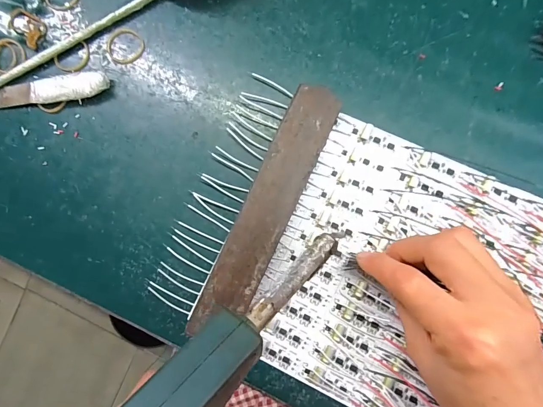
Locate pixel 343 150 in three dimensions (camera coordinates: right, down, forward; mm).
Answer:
(53, -40, 267)

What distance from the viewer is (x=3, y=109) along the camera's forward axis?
263 mm

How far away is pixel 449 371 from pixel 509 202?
0.141 metres

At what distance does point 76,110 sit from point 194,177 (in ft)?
0.372

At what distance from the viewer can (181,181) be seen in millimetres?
264

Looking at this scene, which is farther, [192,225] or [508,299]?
[192,225]

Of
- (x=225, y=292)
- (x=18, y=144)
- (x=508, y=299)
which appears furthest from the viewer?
(x=18, y=144)

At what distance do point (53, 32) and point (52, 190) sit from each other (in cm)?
13.1

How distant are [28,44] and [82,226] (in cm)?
15.7

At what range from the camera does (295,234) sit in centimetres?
26.3

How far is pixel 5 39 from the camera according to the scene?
264 millimetres

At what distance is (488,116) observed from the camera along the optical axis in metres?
0.273

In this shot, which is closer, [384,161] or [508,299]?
[508,299]

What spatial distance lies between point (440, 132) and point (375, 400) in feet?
0.673

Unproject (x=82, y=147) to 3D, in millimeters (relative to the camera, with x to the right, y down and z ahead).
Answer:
(-156, -46, 265)

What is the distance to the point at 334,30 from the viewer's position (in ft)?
0.906

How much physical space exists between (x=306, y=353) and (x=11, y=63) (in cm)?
33.5

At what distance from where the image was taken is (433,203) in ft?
0.865

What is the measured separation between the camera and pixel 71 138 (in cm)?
26.6

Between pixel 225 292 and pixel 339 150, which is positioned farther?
pixel 339 150

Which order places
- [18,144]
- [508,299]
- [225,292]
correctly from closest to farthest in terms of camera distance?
[508,299], [225,292], [18,144]

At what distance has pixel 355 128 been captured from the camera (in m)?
0.268

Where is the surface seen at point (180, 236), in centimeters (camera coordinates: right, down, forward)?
(-7.1, 2.6, 25.6)
